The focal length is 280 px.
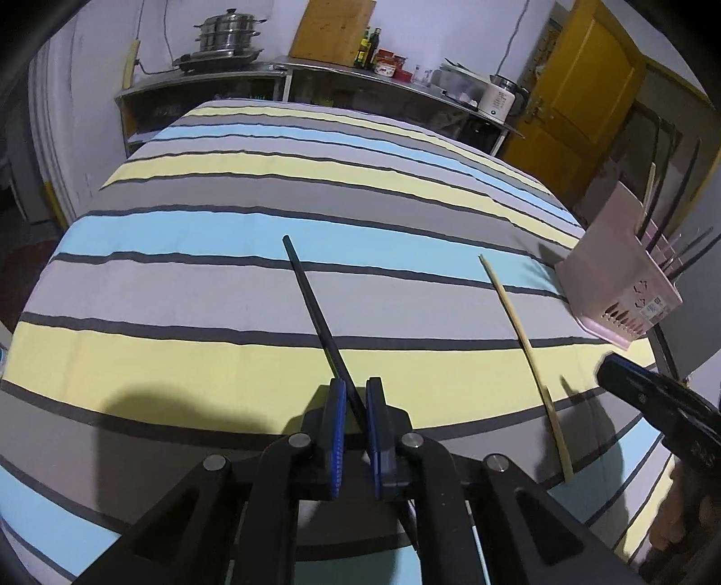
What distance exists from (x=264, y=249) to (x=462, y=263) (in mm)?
148

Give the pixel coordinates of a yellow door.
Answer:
(581, 90)

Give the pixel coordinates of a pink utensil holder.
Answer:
(617,278)

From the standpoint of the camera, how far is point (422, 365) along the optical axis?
0.148 meters

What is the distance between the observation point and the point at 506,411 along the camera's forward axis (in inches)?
5.63

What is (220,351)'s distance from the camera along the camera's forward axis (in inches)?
4.84

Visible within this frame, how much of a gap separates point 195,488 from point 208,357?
77mm

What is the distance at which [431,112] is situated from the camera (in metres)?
1.160

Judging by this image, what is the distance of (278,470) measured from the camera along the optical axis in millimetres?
64

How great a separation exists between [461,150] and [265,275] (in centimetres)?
45.3

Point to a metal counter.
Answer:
[343, 72]

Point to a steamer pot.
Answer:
(229,32)

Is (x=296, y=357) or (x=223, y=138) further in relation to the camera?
(x=223, y=138)

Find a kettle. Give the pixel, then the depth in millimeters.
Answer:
(498,97), 821 millimeters

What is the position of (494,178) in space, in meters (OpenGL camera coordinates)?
(0.226, 0.224, -0.375)

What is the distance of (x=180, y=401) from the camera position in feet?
0.341

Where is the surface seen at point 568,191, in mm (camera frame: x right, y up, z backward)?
(1468, 862, -1365)

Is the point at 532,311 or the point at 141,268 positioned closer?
the point at 141,268

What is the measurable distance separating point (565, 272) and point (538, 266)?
4.6 centimetres

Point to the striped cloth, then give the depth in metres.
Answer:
(269, 216), 0.184 metres

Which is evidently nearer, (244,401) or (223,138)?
(244,401)

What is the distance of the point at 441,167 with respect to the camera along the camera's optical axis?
0.321 m

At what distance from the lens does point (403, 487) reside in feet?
0.210
